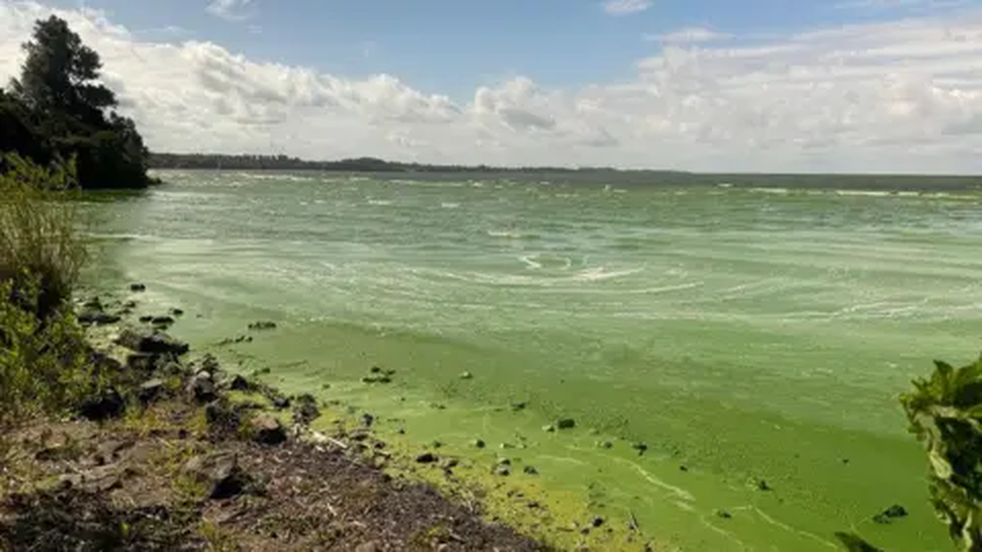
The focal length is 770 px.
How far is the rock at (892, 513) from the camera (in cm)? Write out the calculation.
Opposite edges: (873, 520), (905, 508)
True span ≈ 36.0 cm
Apparent span = √((905 − 873)² + (520 − 508)²) = 34 px
Distance from the camera = focal length × true span ÷ apparent span = 770 × 36.0 ÷ 34 = 815.3 cm
